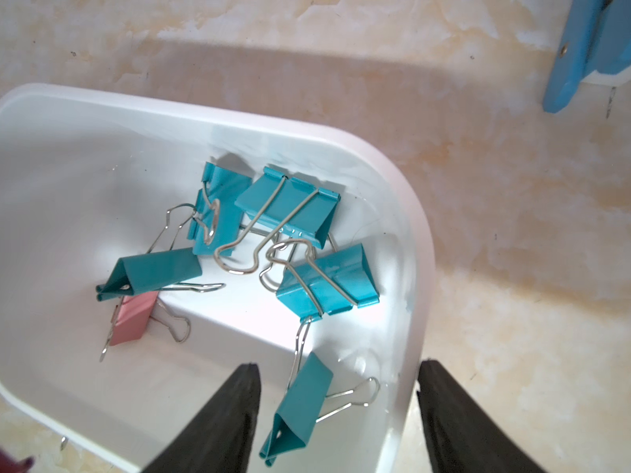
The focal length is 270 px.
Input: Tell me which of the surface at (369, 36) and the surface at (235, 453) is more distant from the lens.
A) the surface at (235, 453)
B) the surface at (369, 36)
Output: B
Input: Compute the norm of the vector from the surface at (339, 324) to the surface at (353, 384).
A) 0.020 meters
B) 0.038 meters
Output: B
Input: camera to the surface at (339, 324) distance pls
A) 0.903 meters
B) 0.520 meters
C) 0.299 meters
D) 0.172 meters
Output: D
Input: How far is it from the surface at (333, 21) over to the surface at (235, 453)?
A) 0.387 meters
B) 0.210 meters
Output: B
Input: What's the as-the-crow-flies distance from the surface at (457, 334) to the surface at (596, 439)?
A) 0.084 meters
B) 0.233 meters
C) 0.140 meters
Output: A
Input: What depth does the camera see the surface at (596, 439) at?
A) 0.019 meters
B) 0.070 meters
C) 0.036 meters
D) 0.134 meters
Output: D
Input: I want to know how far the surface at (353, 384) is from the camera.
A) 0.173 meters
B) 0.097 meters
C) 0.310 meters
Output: A
